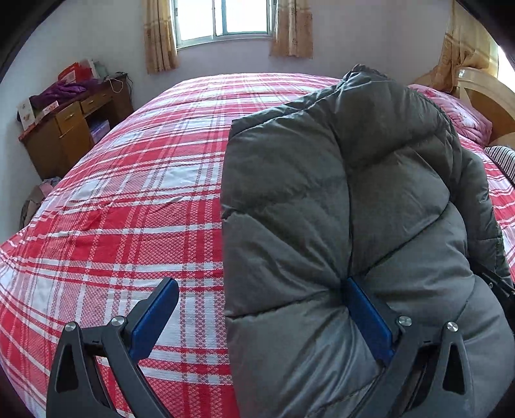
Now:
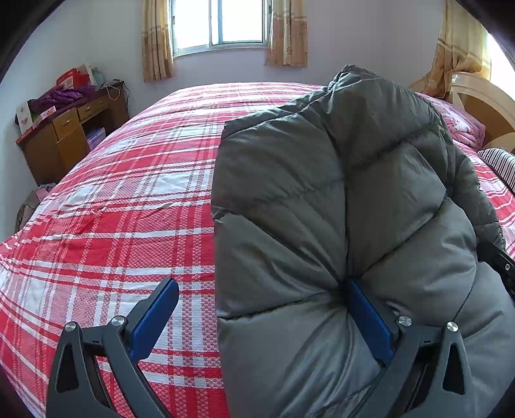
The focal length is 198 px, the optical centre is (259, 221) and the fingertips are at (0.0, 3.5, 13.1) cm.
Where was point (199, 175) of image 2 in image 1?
[208, 168]
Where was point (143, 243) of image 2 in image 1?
[153, 239]
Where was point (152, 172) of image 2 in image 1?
[159, 166]
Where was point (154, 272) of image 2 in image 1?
[165, 268]
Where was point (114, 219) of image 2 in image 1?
[121, 214]
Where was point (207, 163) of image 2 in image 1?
[216, 156]
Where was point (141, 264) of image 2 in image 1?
[151, 261]
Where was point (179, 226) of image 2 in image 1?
[189, 221]
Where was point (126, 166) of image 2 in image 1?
[132, 159]
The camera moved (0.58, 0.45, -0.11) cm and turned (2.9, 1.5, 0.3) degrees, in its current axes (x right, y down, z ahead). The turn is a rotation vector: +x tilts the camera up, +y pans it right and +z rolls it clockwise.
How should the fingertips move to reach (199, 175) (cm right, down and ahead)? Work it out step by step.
In image 1: (208, 168)
Lens distortion: small
With the camera's turn undone = (208, 168) rotated by (-2.9, -1.5, -0.3) degrees = (203, 179)
Shift in x = 203 − 199 = 4 px, too small to triangulate
Estimated depth ≈ 23.0 cm
Right of the camera ≈ -7.4 cm
Down from the camera ≈ -5.7 cm
From the fingertips = (right, down, depth) − fingertips = (-7.4, -5.7, 23.0) − (0.0, 3.5, 13.1) = (-7.4, -9.2, 9.9) cm
Is that point where the fingertips would close? no
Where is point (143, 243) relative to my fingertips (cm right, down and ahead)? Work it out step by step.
In image 1: (153, 239)
Lens distortion: too large to triangulate
Estimated depth ≈ 15.7 cm
Right of the camera ≈ -10.6 cm
Down from the camera ≈ 2.0 cm
From the fingertips = (right, down, depth) − fingertips = (-10.6, 2.0, 15.7) − (0.0, 3.5, 13.1) = (-10.6, -1.5, 2.6) cm
Is that point where the fingertips would close? no
